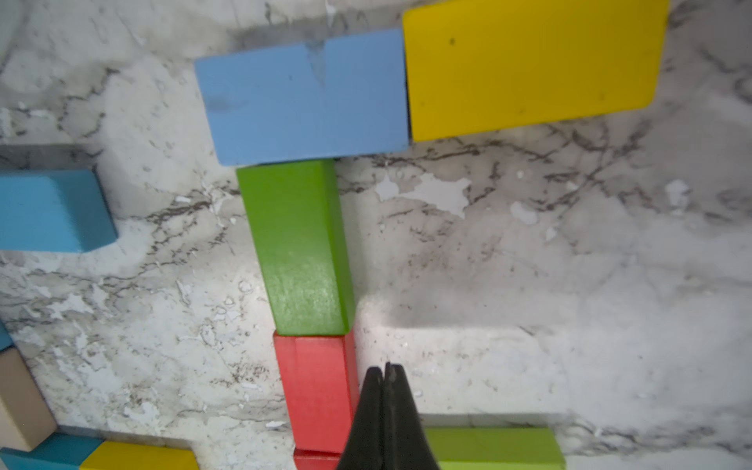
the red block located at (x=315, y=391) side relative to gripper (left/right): left
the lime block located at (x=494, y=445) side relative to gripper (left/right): right
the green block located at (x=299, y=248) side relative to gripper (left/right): left
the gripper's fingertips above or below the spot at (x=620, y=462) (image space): above
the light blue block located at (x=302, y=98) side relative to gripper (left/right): left
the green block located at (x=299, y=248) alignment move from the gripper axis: left 2.7 cm; up 4.4 cm
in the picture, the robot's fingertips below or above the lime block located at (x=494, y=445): above
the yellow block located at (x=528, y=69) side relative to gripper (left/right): right
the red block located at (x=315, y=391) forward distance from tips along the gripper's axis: 0.8 cm
